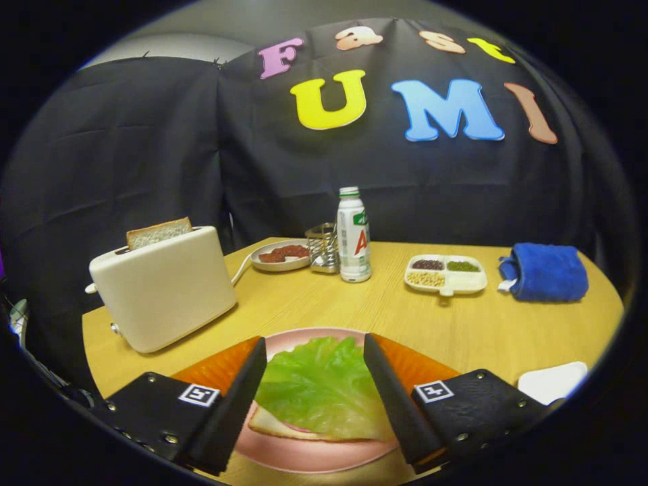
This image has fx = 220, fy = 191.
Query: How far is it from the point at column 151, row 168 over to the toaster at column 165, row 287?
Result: 71.2 cm
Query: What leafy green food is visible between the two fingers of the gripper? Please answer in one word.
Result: Lettuce
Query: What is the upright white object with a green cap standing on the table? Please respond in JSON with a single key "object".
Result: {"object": "bottle"}
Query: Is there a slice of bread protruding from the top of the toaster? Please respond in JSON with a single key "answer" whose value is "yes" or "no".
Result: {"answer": "yes"}
